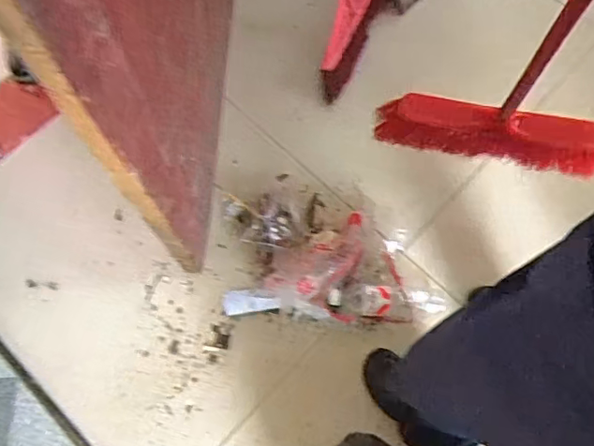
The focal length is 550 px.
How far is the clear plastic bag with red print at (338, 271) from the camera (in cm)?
108.9
